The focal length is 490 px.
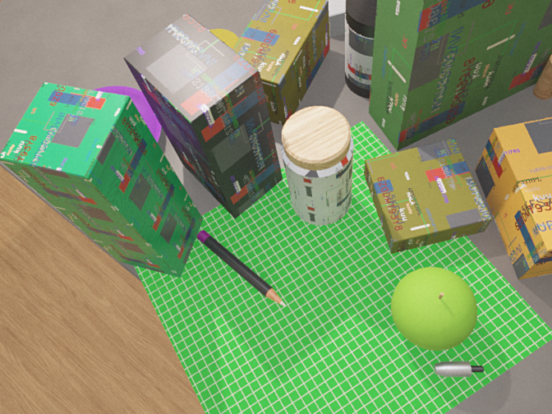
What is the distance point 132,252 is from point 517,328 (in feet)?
1.123

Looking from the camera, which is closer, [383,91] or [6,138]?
[383,91]

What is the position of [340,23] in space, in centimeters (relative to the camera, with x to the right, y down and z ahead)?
(7.6, -21.7, 57.6)

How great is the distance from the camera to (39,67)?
63.4cm

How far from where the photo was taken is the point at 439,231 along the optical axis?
43.5cm

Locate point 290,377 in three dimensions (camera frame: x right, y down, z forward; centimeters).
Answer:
(1.2, 14.8, 42.3)

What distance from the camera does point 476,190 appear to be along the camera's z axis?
0.448 m

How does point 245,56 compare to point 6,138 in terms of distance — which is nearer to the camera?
point 245,56

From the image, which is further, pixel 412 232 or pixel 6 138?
pixel 6 138

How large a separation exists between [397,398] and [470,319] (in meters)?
0.092

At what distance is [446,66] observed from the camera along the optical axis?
1.380ft

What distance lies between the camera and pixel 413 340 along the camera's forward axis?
39.0 cm

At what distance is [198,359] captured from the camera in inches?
17.30

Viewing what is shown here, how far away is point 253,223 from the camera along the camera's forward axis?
494 millimetres

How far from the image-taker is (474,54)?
426 mm

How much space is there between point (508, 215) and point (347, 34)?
0.231 meters

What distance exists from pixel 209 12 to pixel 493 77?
365 millimetres

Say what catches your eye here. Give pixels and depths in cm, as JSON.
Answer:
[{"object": "box", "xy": [286, 50], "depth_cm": 49.6}]
